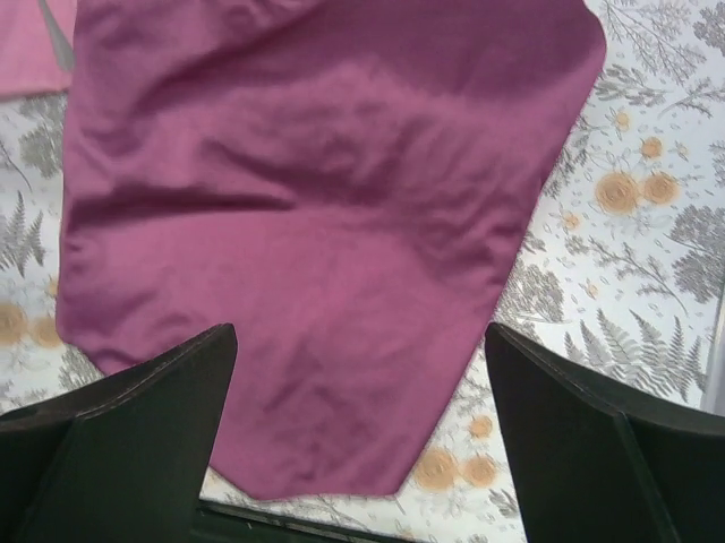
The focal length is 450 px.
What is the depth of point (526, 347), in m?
0.116
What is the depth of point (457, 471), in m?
0.395
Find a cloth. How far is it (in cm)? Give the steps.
Location: (313, 174)
Endpoints: (61, 249), (517, 249)
Apparent span = 517 - 61 = 456 px
True span ≈ 41.1 cm
Distance = focal length * true span / apparent span = 450 * 41.1 / 456 = 40.6 cm
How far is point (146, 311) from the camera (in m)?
0.396
